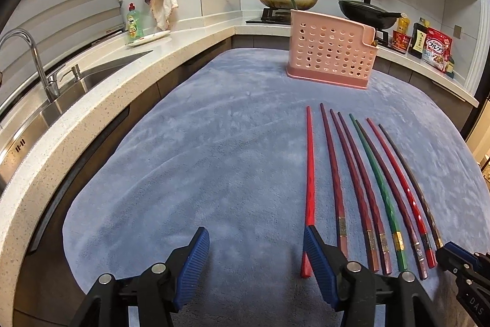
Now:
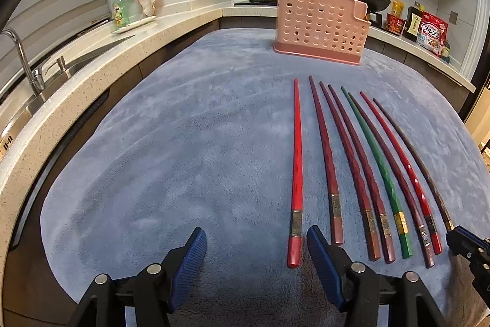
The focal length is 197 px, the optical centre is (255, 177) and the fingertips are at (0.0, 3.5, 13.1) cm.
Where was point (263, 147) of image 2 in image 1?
[280, 174]
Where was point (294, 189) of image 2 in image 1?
[307, 211]
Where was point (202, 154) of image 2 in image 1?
[227, 179]
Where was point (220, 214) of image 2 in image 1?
[245, 233]
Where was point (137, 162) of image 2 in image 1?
[165, 183]
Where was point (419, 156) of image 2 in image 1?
[417, 180]
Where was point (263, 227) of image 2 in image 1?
[281, 244]
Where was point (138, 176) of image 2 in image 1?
[167, 196]
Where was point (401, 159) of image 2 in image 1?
[402, 183]
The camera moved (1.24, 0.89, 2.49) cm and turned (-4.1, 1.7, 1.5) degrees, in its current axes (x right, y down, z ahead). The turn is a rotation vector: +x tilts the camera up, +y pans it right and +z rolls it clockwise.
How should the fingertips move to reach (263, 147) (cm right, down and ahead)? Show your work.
Same point in image 1: (280, 174)
Lens distortion: small
With the camera's turn undone = (280, 174) rotated by (4.1, -1.7, -1.5) degrees = (274, 159)
Parallax in y = 159 - 147 = 12 px
Pixels from centre = 159 - 177 = -18 px
Depth = (focal length × move down - pixels from centre × move ahead) / parallax = (197 × 0.89 - (-18) × 2.49) / 12 = (175.33 - (-44.82)) / 12 = 220.15 / 12 = 18.3 cm
Right of the camera = (x - centre x) × depth / focal length = (263 - 255) × 18.3 / 197 = 0.7 cm
Down from the camera = (y - centre y) × depth / focal length = (147 - 177) × 18.3 / 197 = -2.8 cm
From the fingertips = (right, down, depth) - fingertips = (0.7, -2.8, 18.3) - (0.0, 3.5, 13.1) = (0.7, -6.3, 5.2) cm
If I closed now, would that point be between the fingertips? no
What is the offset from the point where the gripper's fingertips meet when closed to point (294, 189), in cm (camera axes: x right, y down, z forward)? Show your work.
Same point in image 1: (307, 211)
Lens distortion: small
With the camera's turn undone = (307, 211) rotated by (4.1, -1.7, -1.5) degrees = (301, 195)
Parallax in x = 301 - 294 = 7 px, too small to triangulate
Depth ≈ 14.7 cm
Right of the camera = (x - centre x) × depth / focal length = (294 - 255) × 14.7 / 197 = 2.9 cm
Down from the camera = (y - centre y) × depth / focal length = (189 - 177) × 14.7 / 197 = 0.9 cm
From the fingertips = (right, down, depth) - fingertips = (2.9, 0.9, 14.7) - (0.0, 3.5, 13.1) = (2.9, -2.6, 1.6) cm
If I closed now, would that point be between the fingertips? no
